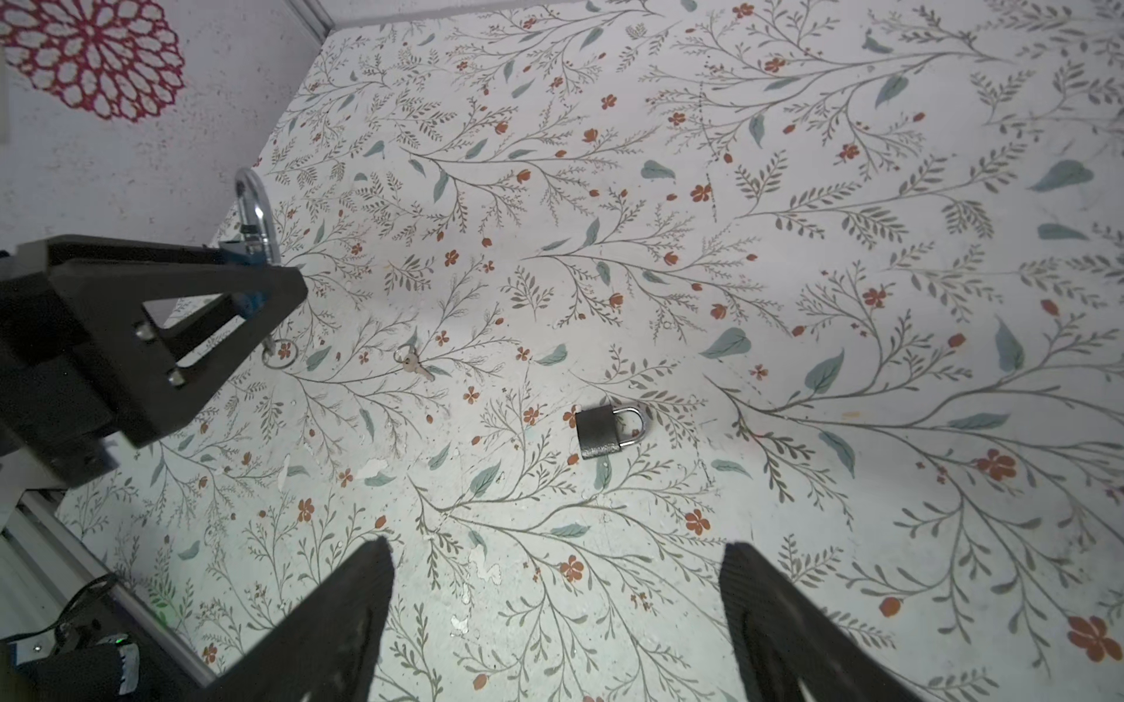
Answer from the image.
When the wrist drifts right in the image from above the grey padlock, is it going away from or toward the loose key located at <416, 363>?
Away from.
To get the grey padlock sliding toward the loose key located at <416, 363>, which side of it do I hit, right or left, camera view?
Right.
